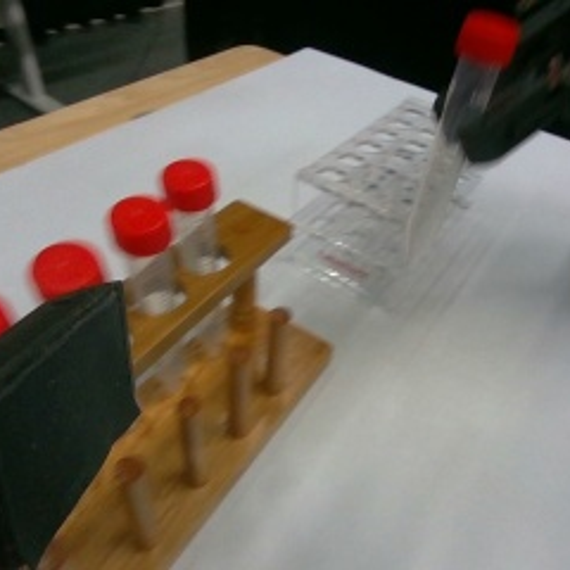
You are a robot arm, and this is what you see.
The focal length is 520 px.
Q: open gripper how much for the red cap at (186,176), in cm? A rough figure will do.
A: It's about 2 cm across.
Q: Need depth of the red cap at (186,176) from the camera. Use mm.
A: It's about 192 mm away.
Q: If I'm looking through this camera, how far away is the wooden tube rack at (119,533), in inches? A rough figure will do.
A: It's about 8 in away.
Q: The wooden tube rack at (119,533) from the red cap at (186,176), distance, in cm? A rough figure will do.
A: It's about 15 cm.
